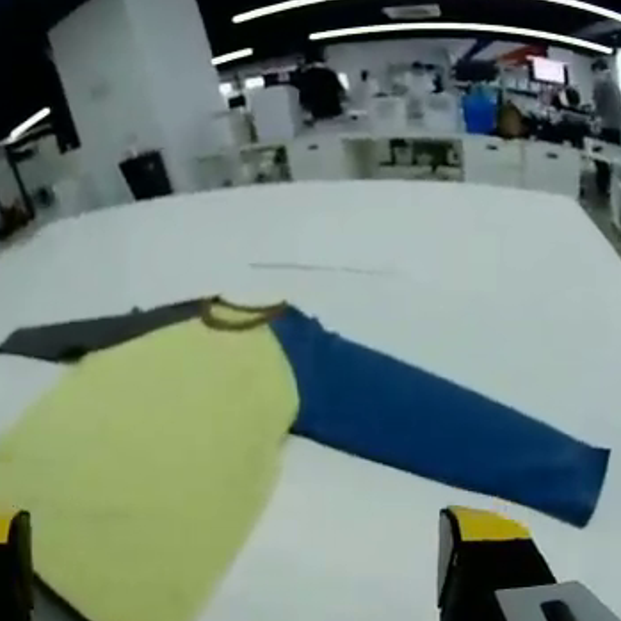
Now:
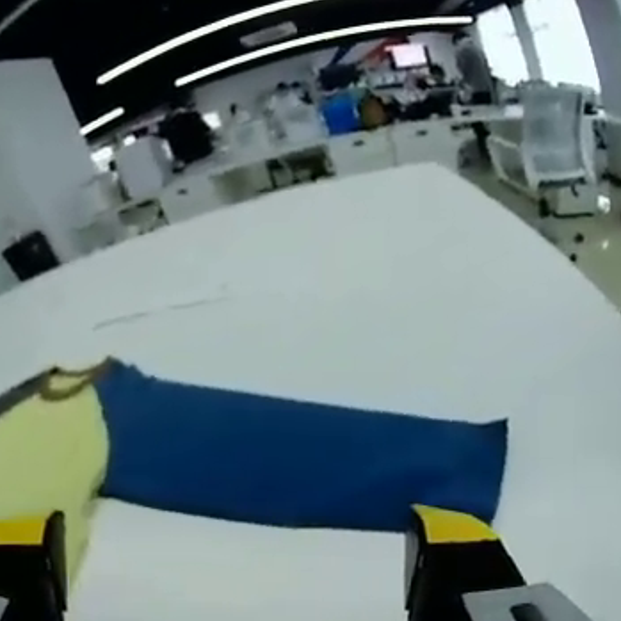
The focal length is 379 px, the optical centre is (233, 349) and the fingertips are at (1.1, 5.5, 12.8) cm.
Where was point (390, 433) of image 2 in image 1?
[533, 436]
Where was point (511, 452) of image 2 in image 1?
[607, 477]
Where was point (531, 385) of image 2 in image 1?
out of view
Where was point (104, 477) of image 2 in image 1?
[295, 416]
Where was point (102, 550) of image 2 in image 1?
[289, 485]
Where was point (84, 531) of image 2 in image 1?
[277, 460]
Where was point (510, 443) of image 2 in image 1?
[608, 470]
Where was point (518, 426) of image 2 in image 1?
[616, 458]
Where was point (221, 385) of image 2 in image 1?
[394, 354]
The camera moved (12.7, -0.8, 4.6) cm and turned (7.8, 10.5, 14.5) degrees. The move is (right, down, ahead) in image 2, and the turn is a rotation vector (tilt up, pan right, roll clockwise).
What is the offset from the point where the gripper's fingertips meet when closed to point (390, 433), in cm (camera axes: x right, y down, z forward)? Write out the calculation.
Match in image 1: (533, 436)
Lens distortion: too large to triangulate
Depth ≈ 24.5 cm
Right of the camera ≈ 11.0 cm
Down from the camera ≈ 5.9 cm
From the fingertips = (right, down, depth) - fingertips = (11.0, 5.9, 24.5) - (1.1, 5.5, 12.8) = (9.9, 0.4, 11.7) cm
Between the fingers? no
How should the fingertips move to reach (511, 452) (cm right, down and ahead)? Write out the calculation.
Match in image 1: (607, 477)
Lens distortion: too large to triangulate
Depth ≈ 19.0 cm
Right of the camera ≈ 18.1 cm
Down from the camera ≈ 6.7 cm
From the fingertips = (right, down, depth) - fingertips = (18.1, 6.7, 19.0) - (1.1, 5.5, 12.8) = (17.0, 1.2, 6.2) cm
Between the fingers? no
